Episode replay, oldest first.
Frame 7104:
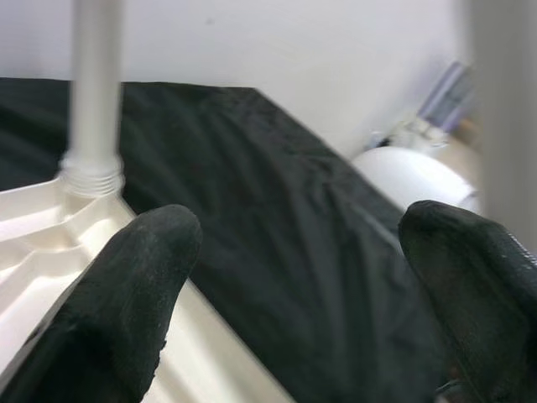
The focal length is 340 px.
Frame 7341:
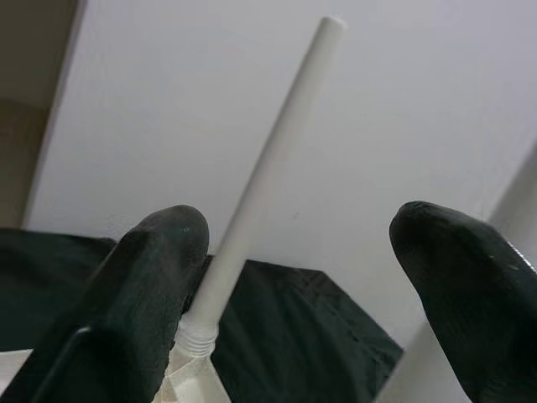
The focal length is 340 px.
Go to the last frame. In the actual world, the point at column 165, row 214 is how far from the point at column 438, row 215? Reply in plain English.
Approximately 0.068 meters.
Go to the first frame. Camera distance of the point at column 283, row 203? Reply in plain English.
I'd estimate 0.483 meters.
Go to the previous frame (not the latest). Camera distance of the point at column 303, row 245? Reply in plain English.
Maybe 0.430 meters.
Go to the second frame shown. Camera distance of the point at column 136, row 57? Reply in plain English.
It's 0.448 meters away.
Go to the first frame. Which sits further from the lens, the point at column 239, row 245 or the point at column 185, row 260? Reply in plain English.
The point at column 239, row 245 is more distant.
